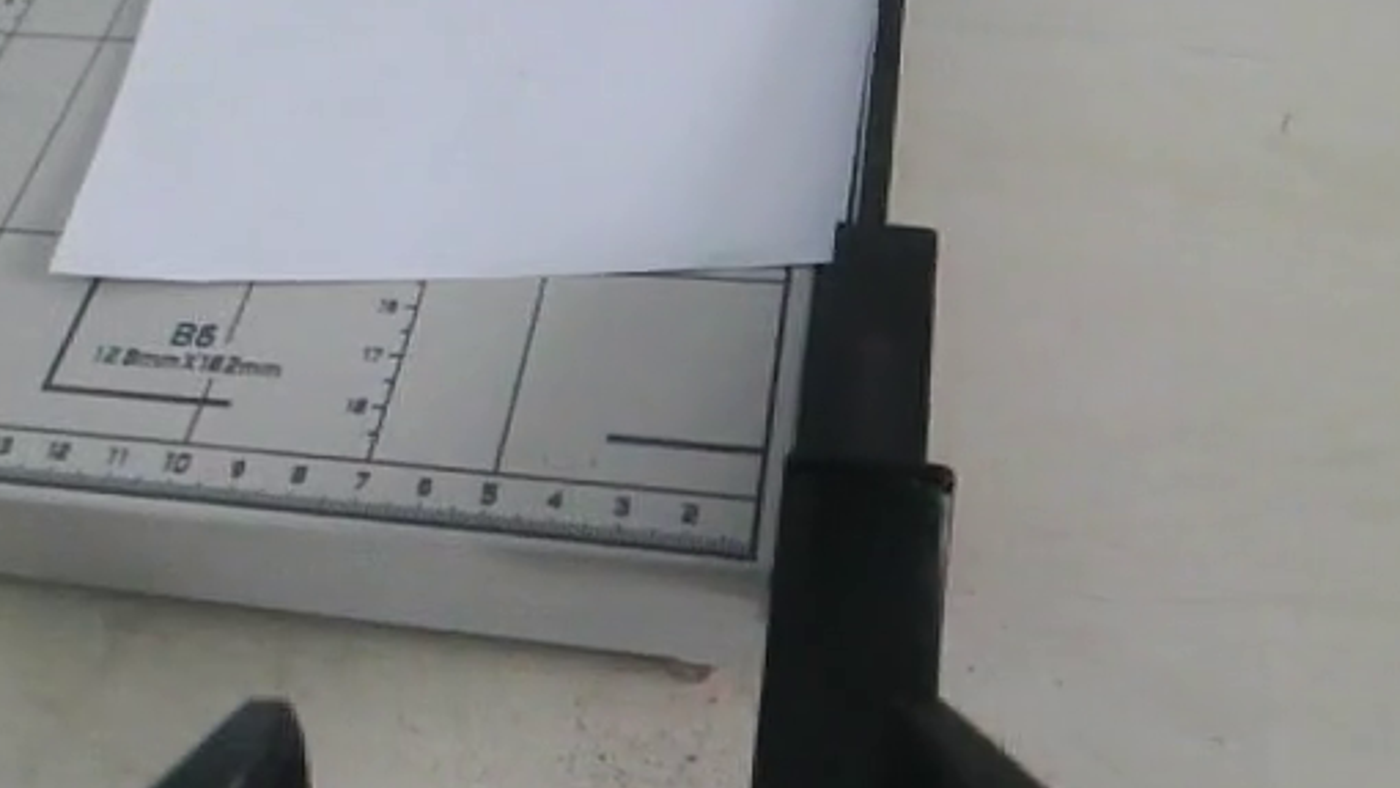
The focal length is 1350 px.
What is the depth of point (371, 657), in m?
0.23
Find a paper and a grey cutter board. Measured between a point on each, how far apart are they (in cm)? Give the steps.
Paper: at (468, 80), depth ≈ 24.8 cm
Grey cutter board: at (539, 462), depth ≈ 20.0 cm
Difference in the image plane ≈ 7.1 cm
Depth difference = 24.8 − 20.0 = 4.8 cm
Distance = √(difference in the image plane² + depth difference²) = √(7.1² + 4.8²) = 8.6 cm
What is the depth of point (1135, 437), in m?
0.23
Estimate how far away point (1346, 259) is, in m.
0.25
